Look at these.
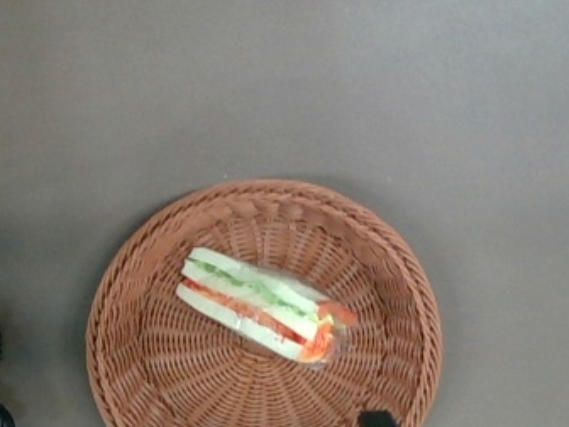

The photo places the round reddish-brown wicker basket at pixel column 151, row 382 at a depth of 0.586 m.
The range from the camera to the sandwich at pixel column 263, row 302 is 0.495 m.
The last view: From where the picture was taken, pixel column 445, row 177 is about 0.584 m away.
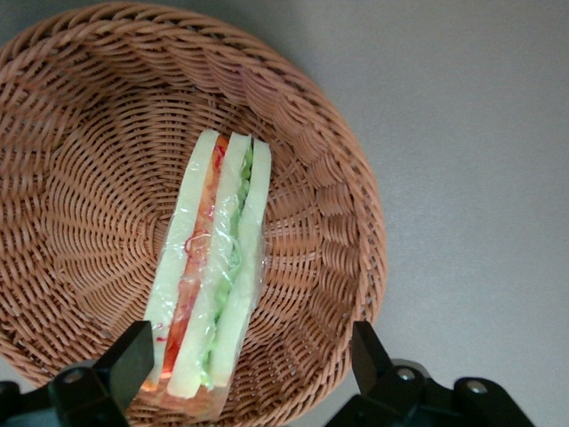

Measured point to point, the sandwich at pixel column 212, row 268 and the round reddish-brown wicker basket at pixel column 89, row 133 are 0.153 m apart.
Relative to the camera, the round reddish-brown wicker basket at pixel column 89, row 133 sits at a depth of 0.244 m.
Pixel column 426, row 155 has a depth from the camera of 0.240 m.
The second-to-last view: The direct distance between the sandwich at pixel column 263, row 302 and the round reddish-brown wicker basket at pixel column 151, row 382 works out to 0.161 m.
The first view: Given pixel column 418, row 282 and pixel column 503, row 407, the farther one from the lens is pixel column 503, row 407.
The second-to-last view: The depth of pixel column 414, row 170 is 0.581 m.
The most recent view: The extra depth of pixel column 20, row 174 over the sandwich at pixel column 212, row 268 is 0.075 m.
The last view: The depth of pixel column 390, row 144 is 0.240 m.
